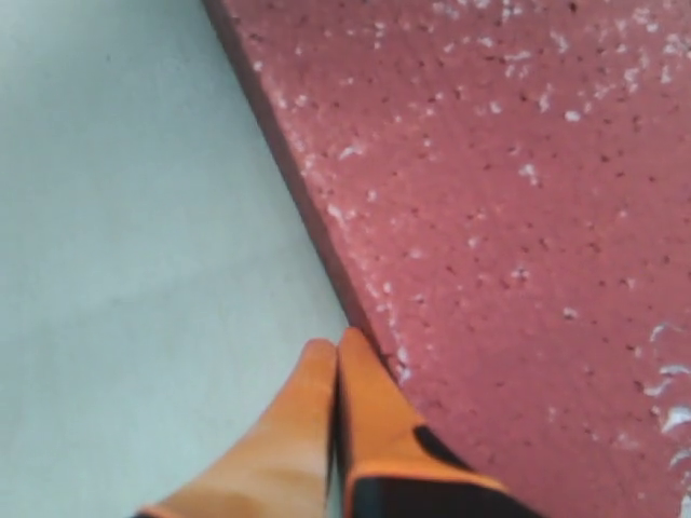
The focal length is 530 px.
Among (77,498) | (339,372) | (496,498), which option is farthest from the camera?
(77,498)

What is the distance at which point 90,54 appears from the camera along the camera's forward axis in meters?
0.149

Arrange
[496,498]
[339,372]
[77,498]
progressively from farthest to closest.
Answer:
[77,498] > [339,372] > [496,498]

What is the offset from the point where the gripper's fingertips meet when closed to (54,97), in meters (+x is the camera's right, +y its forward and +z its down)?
(-0.078, 0.026, -0.070)

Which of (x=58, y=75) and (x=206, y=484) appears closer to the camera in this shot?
(x=206, y=484)

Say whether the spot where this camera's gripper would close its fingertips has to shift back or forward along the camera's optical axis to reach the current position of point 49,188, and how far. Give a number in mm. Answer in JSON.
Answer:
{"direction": "forward", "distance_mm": 25}

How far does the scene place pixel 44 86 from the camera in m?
0.146

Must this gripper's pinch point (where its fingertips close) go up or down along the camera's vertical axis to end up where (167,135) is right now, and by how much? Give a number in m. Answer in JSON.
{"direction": "up", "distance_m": 0.060}

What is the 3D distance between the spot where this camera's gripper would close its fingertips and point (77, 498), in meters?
0.080

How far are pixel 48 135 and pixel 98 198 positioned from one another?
0.021 meters

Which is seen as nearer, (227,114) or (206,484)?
(206,484)

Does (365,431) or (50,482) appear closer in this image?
(365,431)

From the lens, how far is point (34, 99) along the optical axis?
0.478 ft

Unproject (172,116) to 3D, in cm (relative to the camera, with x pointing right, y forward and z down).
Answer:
(-4.8, 14.9, -3.4)

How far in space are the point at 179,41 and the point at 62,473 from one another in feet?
0.396

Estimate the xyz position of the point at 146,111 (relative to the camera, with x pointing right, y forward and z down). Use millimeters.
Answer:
(-55, 149, -35)

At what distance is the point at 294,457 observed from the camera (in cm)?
7.2

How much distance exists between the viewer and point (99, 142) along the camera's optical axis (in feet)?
0.482

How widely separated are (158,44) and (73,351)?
8.7 centimetres

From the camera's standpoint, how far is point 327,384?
3.71 inches

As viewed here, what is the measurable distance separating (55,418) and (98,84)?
9.0 centimetres

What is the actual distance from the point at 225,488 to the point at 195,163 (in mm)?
103

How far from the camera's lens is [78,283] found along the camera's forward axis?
14.5 centimetres

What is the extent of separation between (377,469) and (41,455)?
0.370 feet

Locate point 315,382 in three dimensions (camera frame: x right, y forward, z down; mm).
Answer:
(-5, 94, 26)

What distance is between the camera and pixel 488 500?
6.3 centimetres

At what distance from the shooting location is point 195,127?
15.0 cm
